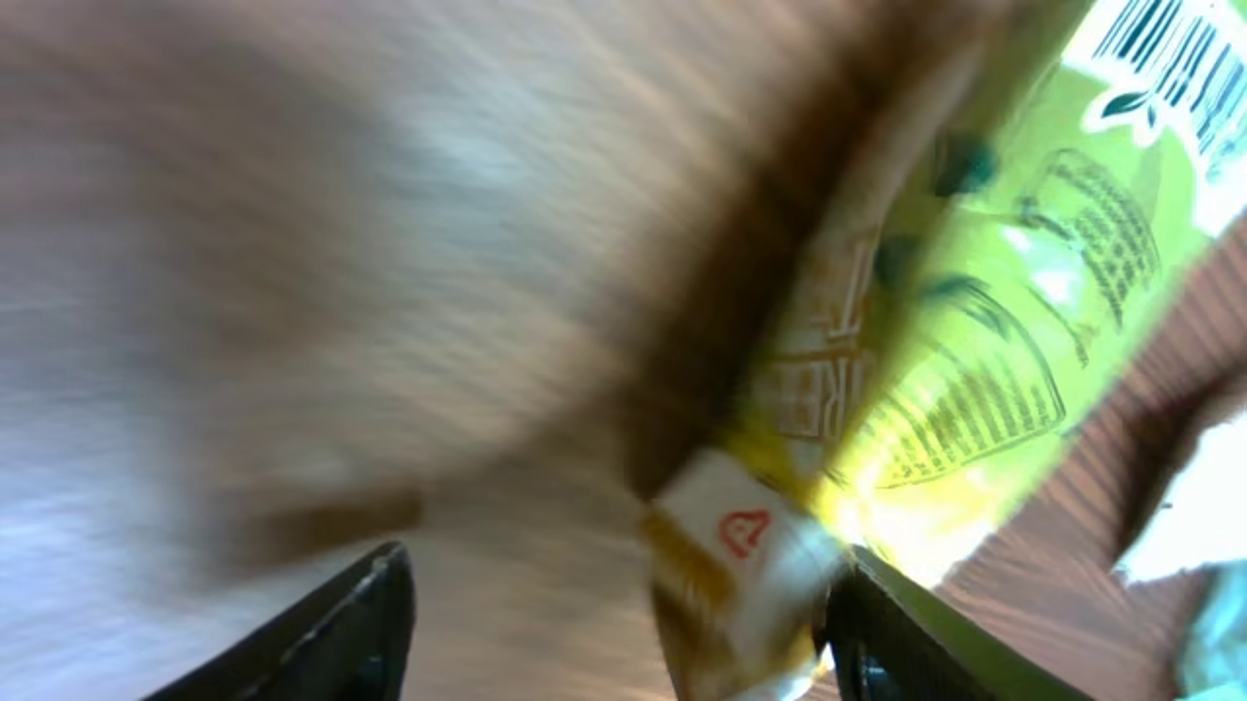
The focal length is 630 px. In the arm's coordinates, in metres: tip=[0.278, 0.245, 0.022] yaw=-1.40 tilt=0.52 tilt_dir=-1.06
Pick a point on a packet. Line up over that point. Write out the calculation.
Packet: pixel (994, 283)
Spot straight below the gripper: (542, 494)
Gap right in the picture ≈ 0.054 m
Gap up in the picture ≈ 0.043 m
Picture right, in the arm's axes = (cos(yaw), sin(yaw)) = (cos(-1.40), sin(-1.40)) = (0.170, -0.985)
Picture up, in the arm's axes = (-sin(yaw), cos(yaw)) = (0.985, 0.170)
Move = gap right * picture right + gap up * picture up = 0.054 * (0.170, -0.985) + 0.043 * (0.985, 0.170) = (0.052, -0.046) m
Target = tip + move = (0.278, 0.245) + (0.052, -0.046) = (0.330, 0.199) m
Length of the move = sqrt(0.052^2 + (-0.046)^2) = 0.069 m
Lined up to begin with (within 0.02 m)? 0.069 >= 0.02, so no
